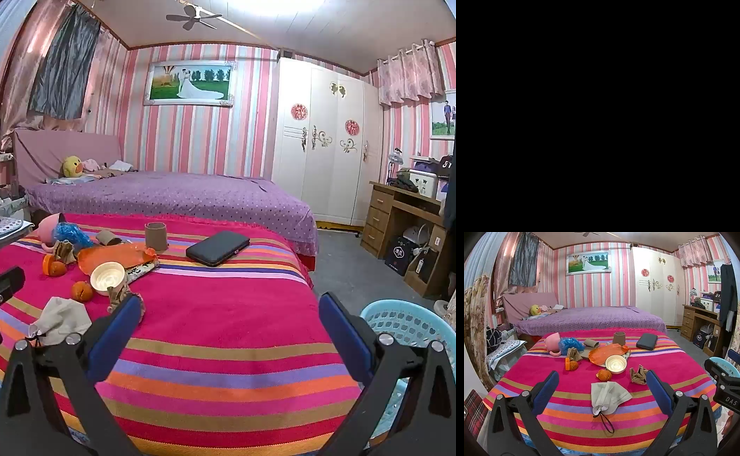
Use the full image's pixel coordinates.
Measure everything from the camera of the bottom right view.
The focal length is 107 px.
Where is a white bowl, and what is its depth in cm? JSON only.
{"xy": [616, 364], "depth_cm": 30.4}
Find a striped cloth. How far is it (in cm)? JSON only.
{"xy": [662, 362], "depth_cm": 32.0}
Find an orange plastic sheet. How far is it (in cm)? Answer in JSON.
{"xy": [607, 352], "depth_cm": 35.6}
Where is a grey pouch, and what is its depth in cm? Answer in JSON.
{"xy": [607, 397], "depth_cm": 19.0}
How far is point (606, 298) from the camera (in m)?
2.870
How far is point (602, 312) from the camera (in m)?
1.604
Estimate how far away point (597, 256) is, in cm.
235.1
